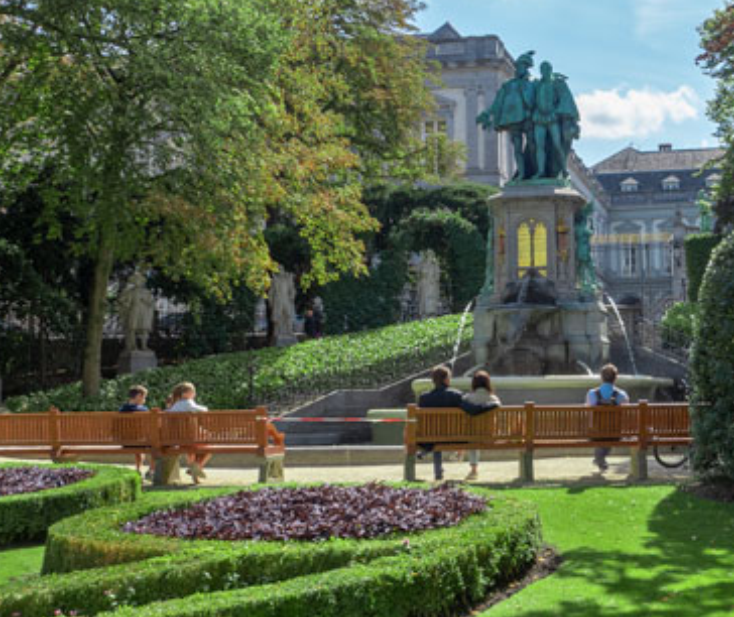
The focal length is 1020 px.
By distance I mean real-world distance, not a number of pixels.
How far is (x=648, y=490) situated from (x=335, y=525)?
4405 millimetres

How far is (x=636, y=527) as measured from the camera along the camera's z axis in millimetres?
8924

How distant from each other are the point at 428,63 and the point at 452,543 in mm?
37465

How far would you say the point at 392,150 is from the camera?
36.4 meters

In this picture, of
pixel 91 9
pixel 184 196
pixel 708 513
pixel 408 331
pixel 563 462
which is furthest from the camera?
pixel 408 331

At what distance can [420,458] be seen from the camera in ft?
46.7

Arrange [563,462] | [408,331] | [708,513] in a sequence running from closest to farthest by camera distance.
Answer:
[708,513]
[563,462]
[408,331]

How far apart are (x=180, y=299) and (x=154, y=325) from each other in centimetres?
110

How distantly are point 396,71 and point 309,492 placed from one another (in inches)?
1088

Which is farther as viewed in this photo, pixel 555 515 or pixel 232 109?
pixel 232 109

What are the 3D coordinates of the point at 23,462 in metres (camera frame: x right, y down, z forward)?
(-4.14, 1.87, 12.87)

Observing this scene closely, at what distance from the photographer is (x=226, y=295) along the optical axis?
78.2 feet

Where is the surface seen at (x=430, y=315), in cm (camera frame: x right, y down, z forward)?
(231, 25, 3649)

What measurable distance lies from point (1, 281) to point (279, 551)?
21.6 meters

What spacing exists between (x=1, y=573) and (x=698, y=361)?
690cm

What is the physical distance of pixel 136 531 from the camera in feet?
26.8

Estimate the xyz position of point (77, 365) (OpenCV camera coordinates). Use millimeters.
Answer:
(-7798, 1552, 28613)

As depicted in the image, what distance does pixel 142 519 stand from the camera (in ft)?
28.2

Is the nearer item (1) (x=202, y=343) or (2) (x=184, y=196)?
(2) (x=184, y=196)

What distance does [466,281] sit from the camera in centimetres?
3497

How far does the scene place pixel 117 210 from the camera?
2157 cm

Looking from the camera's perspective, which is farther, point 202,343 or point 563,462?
point 202,343

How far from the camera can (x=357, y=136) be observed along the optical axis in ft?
116
